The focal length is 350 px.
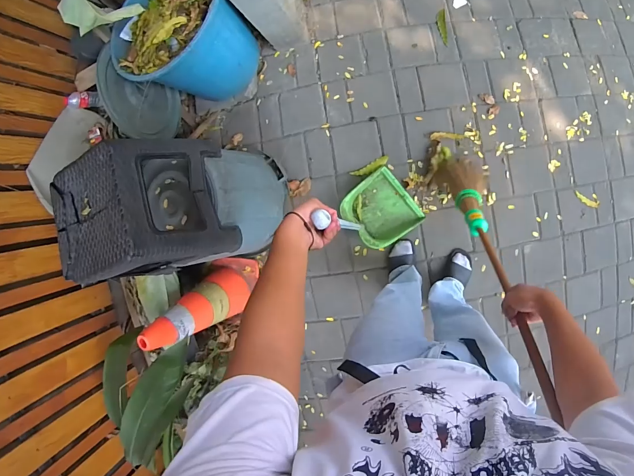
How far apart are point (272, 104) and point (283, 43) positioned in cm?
28.7

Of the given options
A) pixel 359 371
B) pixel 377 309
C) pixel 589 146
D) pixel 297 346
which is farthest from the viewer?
pixel 589 146

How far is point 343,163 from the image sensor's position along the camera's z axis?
1430 millimetres

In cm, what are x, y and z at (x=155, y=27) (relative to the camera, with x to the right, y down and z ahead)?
(-56.2, -64.9, 88.8)

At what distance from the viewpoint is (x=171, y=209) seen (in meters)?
1.052

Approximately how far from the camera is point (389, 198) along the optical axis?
4.615 feet

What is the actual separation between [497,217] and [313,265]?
82.8 cm

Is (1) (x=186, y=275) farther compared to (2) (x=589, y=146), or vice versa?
(1) (x=186, y=275)

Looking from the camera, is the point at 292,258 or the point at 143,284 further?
the point at 143,284

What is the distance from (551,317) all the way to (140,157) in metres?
0.910

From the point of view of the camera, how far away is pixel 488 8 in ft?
3.918

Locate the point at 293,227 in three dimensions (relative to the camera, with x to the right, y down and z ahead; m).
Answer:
(-0.040, -0.017, 0.596)

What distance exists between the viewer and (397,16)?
51.27 inches

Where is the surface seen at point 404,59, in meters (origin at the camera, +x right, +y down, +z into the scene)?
(0.357, -0.772, 1.329)

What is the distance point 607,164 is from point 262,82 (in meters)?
1.665

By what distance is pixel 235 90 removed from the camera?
4.677ft

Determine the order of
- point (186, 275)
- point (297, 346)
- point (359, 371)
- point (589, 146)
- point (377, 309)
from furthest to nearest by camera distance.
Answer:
1. point (186, 275)
2. point (589, 146)
3. point (377, 309)
4. point (359, 371)
5. point (297, 346)

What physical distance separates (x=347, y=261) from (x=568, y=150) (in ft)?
3.668

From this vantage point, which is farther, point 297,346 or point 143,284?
point 143,284

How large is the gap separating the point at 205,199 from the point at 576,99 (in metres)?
1.578

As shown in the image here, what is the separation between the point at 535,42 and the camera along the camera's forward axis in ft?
3.821

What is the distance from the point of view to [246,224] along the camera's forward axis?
115.1cm

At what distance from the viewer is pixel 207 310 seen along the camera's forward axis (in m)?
1.278
